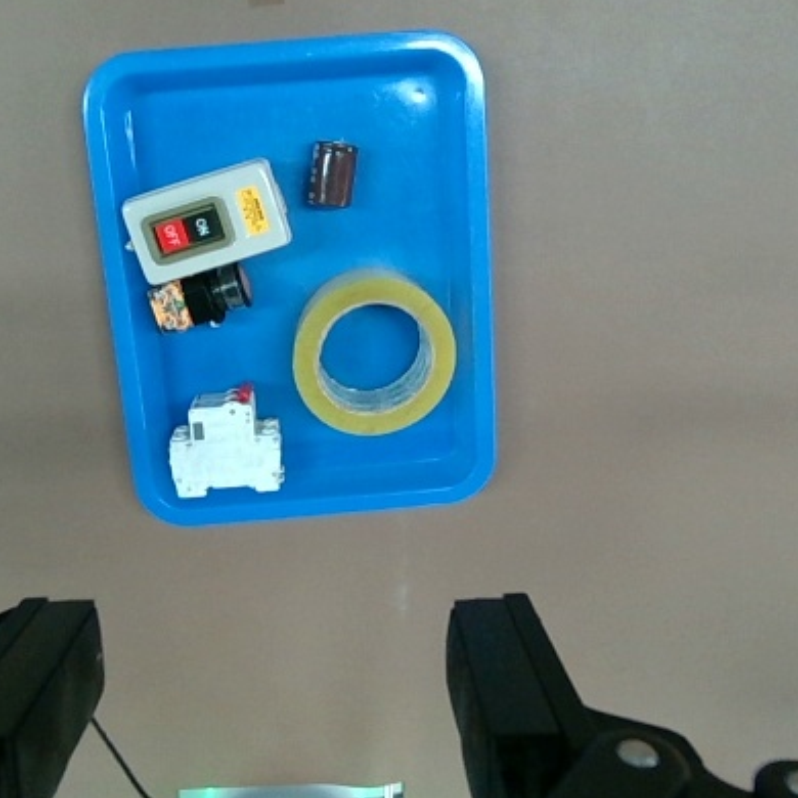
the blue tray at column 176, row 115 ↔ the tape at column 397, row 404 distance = 0.251 meters.
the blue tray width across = 0.262 meters.
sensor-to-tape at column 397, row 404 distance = 0.558 meters.
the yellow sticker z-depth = 0.508 meters.
